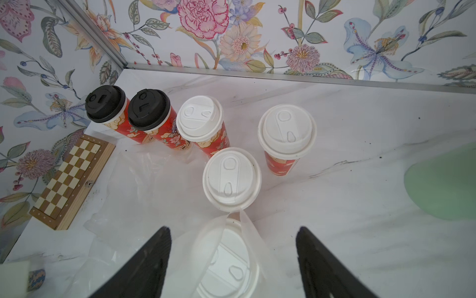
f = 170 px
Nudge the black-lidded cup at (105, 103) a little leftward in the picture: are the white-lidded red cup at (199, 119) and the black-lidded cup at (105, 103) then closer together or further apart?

further apart

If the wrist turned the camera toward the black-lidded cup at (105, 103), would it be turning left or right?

left

